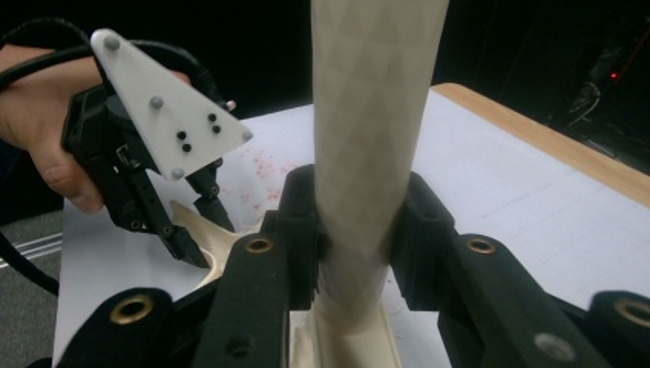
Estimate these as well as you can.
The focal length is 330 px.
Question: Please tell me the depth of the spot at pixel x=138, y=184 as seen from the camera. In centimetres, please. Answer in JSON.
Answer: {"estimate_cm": 21.0}

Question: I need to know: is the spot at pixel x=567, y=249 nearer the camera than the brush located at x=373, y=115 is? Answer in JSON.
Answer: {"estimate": false}

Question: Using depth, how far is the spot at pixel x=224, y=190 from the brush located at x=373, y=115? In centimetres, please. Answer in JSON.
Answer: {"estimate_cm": 28.9}

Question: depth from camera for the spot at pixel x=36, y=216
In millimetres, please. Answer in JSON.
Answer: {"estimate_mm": 1223}

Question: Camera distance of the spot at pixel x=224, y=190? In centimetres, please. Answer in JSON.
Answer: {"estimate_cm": 33.1}

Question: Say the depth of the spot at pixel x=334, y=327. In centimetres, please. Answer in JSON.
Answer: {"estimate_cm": 12.5}

